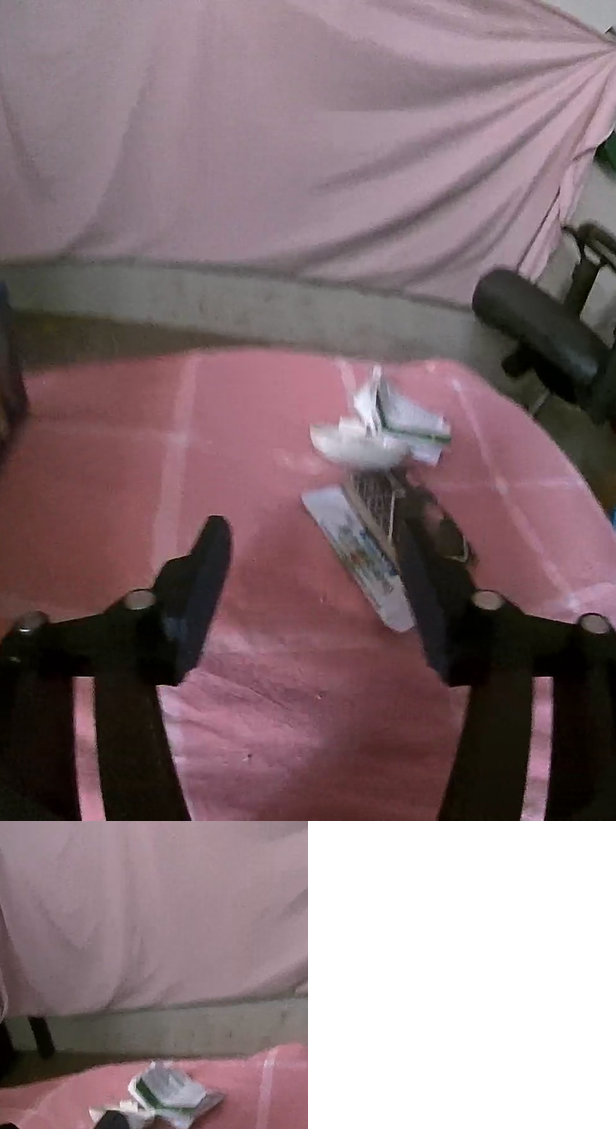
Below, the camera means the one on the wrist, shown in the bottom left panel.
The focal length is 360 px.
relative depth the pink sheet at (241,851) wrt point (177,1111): 69.3 cm
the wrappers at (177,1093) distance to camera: 28.9 cm
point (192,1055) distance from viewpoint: 129.3 cm
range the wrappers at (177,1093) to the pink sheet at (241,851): 83.8 cm
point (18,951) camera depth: 129.3 cm
